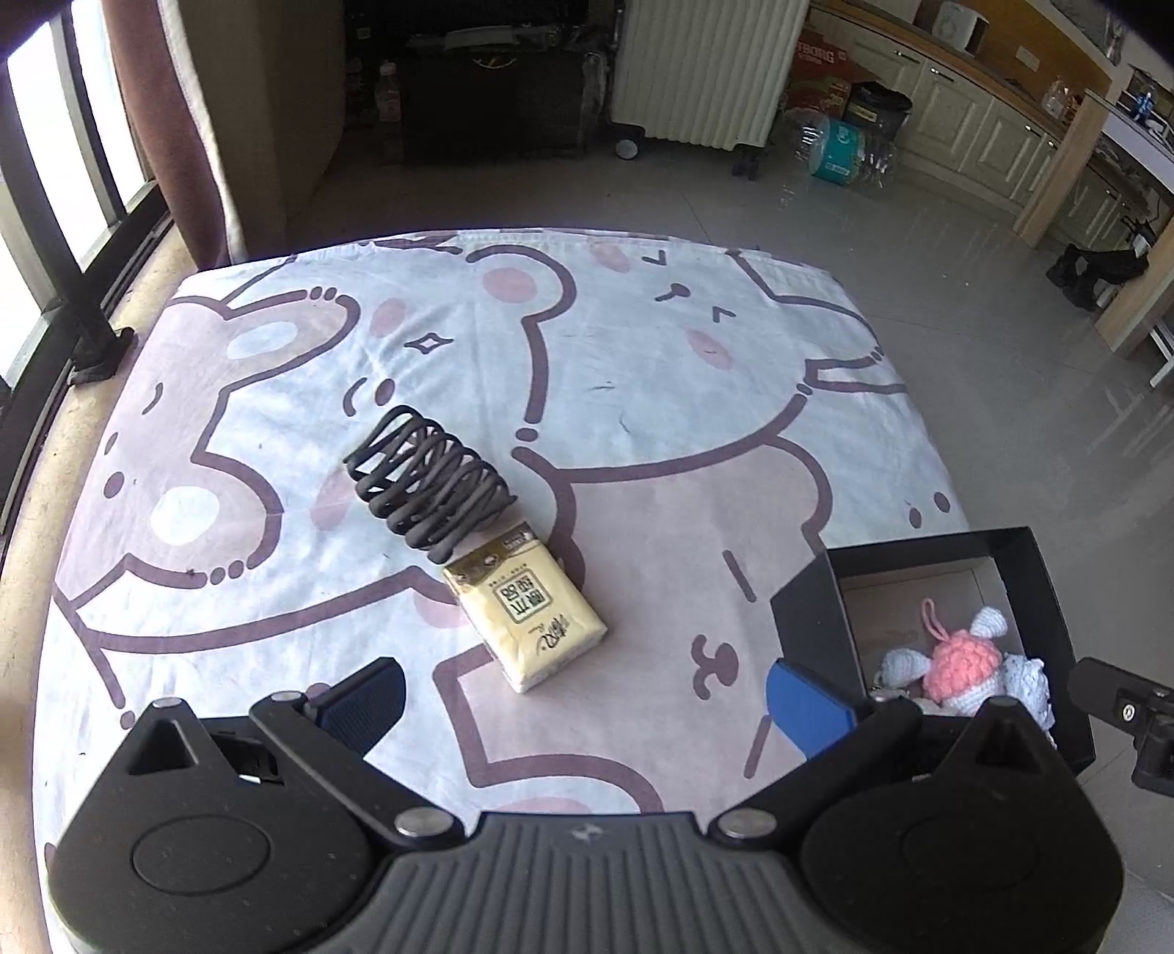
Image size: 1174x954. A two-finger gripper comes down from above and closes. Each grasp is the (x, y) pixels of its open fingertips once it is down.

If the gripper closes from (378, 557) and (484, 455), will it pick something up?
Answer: Yes

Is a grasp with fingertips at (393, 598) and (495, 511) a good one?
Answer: No

